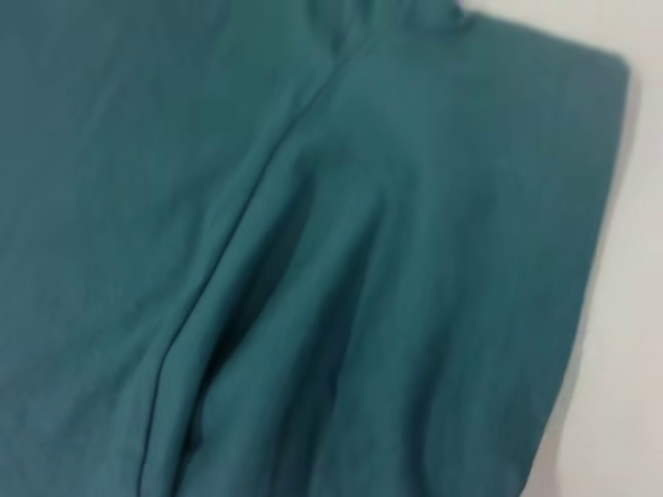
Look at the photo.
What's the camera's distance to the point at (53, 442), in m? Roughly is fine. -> 0.22 metres
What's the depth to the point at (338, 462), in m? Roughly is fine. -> 0.21 metres
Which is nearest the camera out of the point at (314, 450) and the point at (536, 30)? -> the point at (314, 450)
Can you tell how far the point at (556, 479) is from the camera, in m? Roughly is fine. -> 0.21 metres
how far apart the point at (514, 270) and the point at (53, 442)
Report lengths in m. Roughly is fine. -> 0.17 metres
